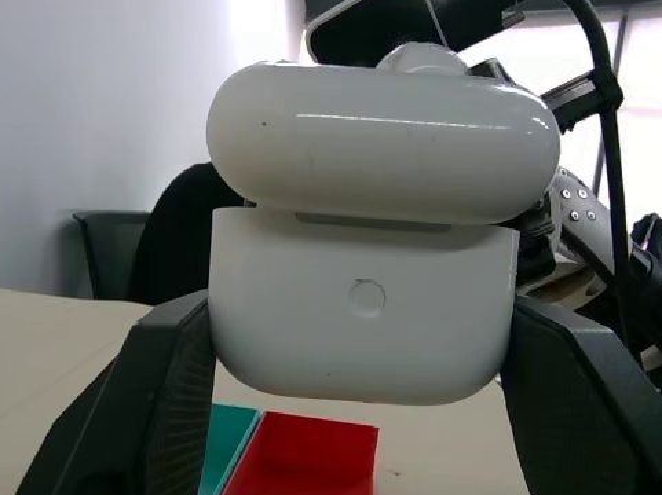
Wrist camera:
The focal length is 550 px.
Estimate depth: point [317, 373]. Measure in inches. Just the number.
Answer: 3.4
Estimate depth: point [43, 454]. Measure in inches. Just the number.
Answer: 2.4
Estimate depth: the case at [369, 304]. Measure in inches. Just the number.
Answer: 3.4
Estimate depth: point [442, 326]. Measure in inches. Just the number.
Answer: 3.4
